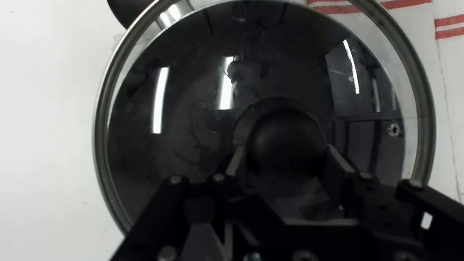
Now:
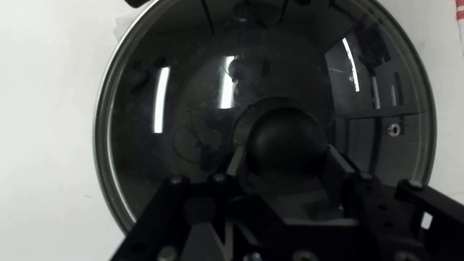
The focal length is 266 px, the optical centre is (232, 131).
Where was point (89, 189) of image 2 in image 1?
[86, 196]
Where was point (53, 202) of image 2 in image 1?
[52, 208]
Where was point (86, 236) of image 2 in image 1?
[83, 241]
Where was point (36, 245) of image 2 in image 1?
[35, 249]
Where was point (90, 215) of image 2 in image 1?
[87, 221]
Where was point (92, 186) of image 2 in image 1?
[90, 193]
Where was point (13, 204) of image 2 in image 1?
[14, 210]
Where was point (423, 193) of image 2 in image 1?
on the gripper
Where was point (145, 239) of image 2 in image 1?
on the gripper
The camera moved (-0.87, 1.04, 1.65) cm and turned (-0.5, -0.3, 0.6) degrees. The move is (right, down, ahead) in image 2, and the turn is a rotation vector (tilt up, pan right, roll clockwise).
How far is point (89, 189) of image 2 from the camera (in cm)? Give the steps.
Match in image 1: (86, 196)
Lens distortion: small
Corrected for the turn = (86, 196) rotated by (0.5, 0.3, -0.6) degrees = (89, 195)
Shift in y = 195 - 189 = 6 px, too small to triangulate
Depth by eye ≈ 30.9 cm
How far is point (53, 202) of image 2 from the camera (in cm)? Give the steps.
Match in image 1: (52, 208)
Lens distortion: small
Corrected for the turn = (52, 208) rotated by (0.5, 0.3, -0.6) degrees = (55, 207)
Shift in y = 207 - 202 = 5 px, too small to triangulate
Depth by eye ≈ 30.9 cm
